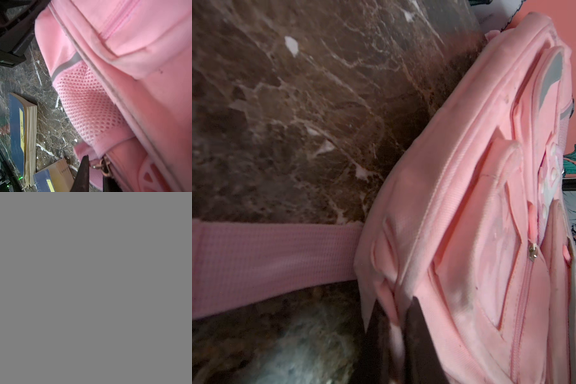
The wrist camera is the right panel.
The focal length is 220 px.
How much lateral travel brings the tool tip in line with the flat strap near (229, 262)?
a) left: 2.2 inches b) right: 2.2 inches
a

